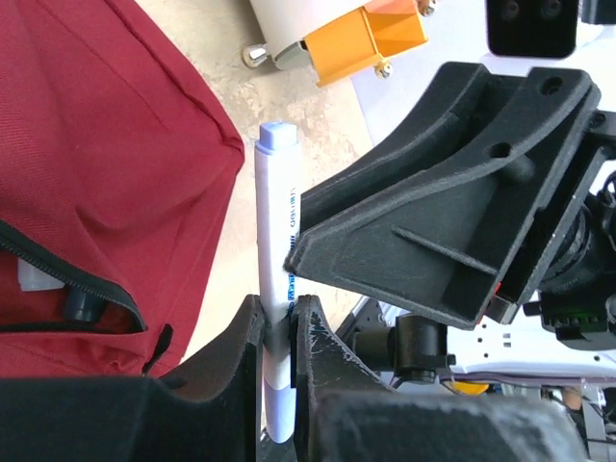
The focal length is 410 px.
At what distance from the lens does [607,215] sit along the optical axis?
0.204 m

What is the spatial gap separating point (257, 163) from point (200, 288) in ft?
0.799

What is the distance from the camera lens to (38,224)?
16.5cm

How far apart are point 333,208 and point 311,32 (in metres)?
0.351

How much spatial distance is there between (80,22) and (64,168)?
0.135m

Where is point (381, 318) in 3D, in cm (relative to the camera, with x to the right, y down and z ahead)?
(12.2, 14.4, 68.1)

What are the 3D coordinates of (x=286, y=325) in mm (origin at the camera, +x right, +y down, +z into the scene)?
(-6, 25, 111)

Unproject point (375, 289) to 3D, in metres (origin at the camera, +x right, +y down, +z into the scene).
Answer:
(0.022, 0.019, 0.137)

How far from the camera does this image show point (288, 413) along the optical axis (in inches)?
1.63

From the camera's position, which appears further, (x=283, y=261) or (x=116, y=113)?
(x=116, y=113)

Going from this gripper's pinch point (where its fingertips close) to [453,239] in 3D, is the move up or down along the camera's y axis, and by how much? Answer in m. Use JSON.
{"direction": "up", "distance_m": 0.023}

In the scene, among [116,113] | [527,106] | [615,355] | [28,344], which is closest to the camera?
[527,106]

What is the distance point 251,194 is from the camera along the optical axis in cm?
48.8

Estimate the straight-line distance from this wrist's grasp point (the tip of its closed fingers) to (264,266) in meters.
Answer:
0.029

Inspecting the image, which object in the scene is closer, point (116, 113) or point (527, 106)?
point (527, 106)

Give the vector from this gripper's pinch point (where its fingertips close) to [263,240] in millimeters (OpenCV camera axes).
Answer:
(-6, -24, -27)

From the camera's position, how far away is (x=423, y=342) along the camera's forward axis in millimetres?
518

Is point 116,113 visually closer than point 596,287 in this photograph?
No

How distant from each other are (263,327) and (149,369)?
0.211m

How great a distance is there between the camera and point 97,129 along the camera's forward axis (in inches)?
9.66

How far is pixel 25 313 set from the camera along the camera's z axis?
0.231 meters

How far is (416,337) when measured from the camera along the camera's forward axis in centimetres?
52.4

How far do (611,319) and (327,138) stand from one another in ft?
1.596

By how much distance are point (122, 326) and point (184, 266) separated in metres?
0.070

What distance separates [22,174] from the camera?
0.521 feet

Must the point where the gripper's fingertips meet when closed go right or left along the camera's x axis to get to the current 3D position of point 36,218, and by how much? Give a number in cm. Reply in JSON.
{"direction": "left", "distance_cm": 10.1}

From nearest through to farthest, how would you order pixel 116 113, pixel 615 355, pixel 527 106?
pixel 527 106, pixel 116 113, pixel 615 355
